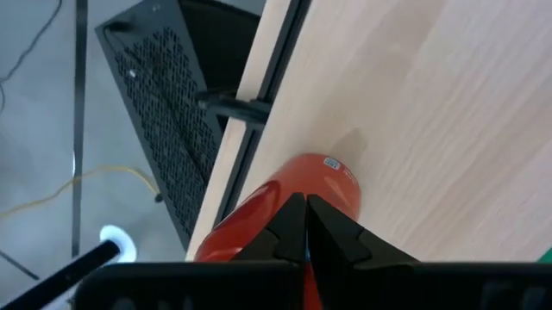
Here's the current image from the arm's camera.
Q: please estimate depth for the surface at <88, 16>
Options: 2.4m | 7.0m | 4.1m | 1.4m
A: 1.4m
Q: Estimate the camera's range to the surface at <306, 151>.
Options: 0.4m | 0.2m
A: 0.2m
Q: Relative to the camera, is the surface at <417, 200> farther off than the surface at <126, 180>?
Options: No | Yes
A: No
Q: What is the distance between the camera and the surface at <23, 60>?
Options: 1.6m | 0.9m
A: 1.6m
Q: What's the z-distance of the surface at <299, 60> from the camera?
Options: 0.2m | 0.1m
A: 0.2m
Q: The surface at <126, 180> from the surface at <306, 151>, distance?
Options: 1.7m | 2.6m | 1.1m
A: 1.7m
